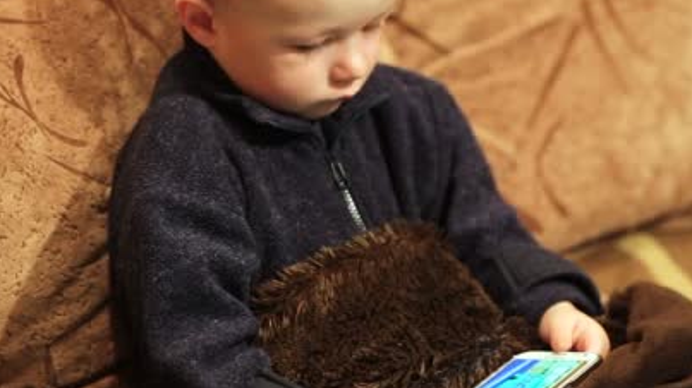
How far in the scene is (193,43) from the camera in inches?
45.3

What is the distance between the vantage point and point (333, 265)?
113 cm

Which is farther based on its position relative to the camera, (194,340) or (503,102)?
(503,102)

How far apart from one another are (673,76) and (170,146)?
76 cm

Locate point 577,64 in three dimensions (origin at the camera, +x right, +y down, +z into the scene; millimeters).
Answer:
(299, -167, 1496)

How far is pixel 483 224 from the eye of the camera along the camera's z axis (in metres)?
1.26

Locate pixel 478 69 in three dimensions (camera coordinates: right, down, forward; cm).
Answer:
(17, -16, 146)

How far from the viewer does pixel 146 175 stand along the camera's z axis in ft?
3.52

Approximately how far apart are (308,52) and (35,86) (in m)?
0.29

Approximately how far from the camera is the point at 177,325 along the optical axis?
3.44 feet

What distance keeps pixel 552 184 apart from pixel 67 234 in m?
0.63

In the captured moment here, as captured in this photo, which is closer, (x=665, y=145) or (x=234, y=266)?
(x=234, y=266)

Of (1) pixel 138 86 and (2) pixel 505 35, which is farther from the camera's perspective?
(2) pixel 505 35

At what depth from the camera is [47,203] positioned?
1.14 metres

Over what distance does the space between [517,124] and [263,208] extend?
47cm

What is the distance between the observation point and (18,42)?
1132mm

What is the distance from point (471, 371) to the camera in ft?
3.73

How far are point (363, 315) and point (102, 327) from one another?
282 mm

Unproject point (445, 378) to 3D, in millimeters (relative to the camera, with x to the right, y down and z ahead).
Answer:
(97, 180, 1125)

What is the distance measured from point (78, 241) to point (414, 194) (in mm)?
361

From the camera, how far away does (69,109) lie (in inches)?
45.6
